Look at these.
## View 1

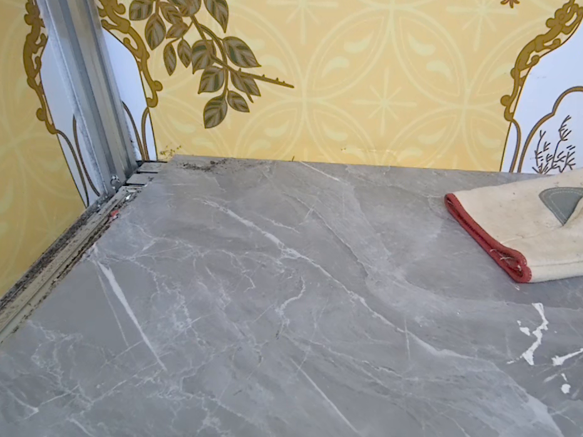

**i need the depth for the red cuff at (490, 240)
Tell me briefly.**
About 13.6 inches.

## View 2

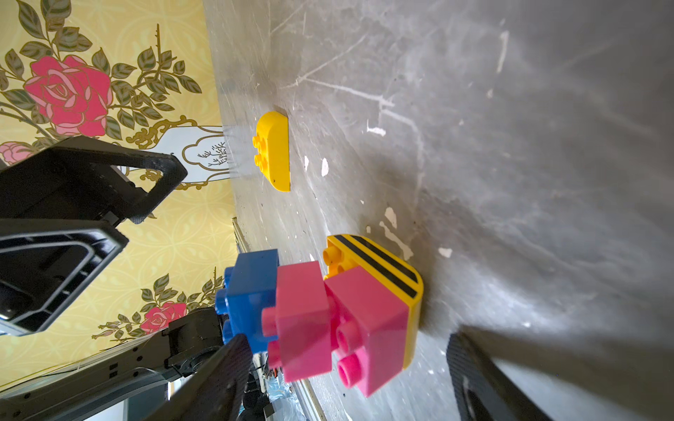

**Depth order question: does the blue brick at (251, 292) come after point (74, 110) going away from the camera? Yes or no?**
No

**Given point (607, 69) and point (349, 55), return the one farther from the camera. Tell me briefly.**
Farther: point (349, 55)

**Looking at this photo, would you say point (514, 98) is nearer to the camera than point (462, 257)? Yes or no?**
Yes

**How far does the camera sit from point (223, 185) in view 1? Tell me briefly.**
About 18.3 inches.

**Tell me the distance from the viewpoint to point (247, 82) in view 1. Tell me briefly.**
Approximately 19.4 inches.

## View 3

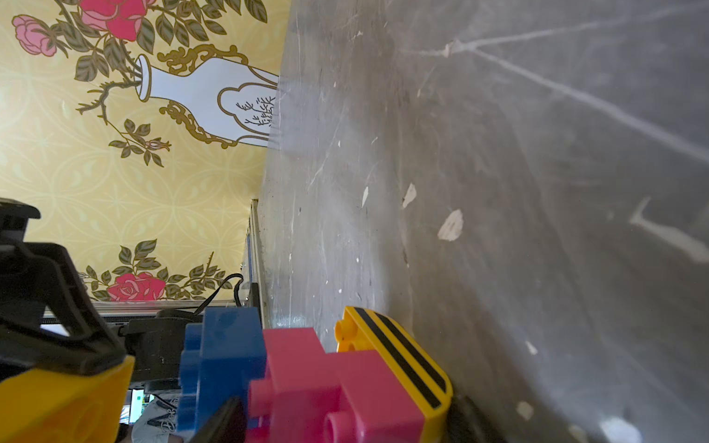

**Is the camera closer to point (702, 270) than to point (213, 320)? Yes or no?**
Yes

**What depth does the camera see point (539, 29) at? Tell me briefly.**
Depth: 2.8 inches.

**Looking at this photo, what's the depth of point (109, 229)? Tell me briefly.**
It's 22.5 inches away.

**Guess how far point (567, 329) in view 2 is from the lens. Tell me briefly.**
It's 2.6 inches away.

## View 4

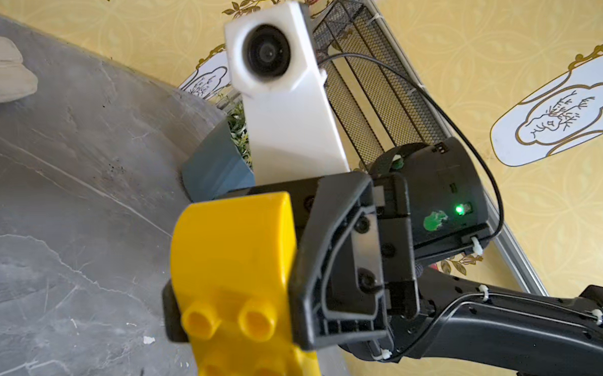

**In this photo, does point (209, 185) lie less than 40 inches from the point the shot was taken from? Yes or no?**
Yes

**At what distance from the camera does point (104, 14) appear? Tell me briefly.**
The camera is 19.5 inches from point (104, 14).

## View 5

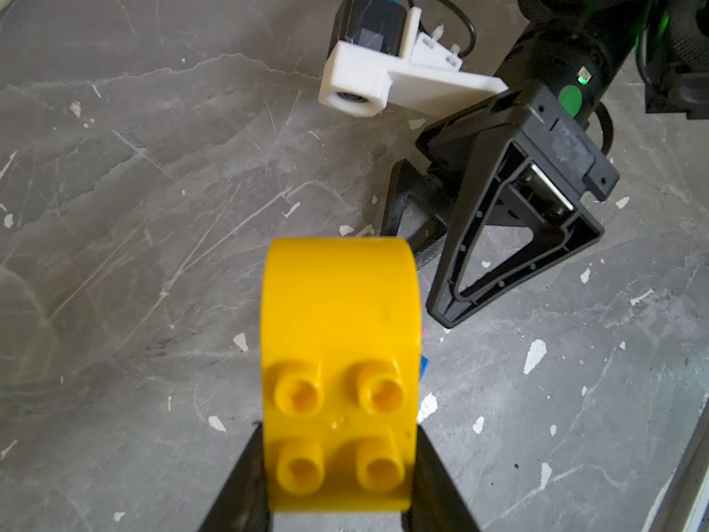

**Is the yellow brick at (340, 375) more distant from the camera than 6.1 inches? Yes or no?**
No

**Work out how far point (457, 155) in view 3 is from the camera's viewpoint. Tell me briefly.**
Depth: 3.5 inches.

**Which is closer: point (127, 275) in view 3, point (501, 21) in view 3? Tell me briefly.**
point (501, 21) in view 3

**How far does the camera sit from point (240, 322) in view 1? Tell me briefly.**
11.8 inches or so.

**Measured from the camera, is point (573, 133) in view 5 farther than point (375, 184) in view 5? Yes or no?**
No

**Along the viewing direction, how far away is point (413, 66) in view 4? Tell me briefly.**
Looks like 31.4 inches.

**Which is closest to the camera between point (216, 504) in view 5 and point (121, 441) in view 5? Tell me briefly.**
It's point (216, 504) in view 5.

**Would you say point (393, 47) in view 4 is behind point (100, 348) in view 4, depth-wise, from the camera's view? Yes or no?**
Yes

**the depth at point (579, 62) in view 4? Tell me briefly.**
28.8 inches, roughly.

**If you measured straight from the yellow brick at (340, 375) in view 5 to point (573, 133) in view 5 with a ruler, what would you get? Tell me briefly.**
About 6.5 inches, straight-line.

